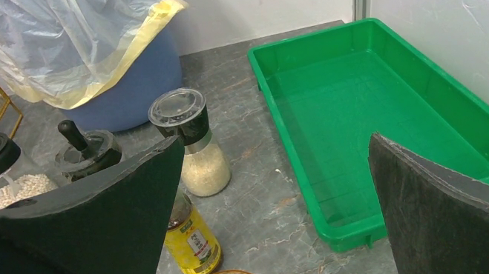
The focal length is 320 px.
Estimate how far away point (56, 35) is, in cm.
37.1
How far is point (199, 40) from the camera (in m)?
0.70
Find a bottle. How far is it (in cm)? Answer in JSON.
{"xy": [192, 245], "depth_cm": 28.9}
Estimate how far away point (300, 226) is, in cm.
36.1
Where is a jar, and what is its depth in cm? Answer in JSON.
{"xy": [177, 113], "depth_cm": 33.5}
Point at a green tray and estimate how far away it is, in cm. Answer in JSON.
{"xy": [352, 85], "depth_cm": 53.9}
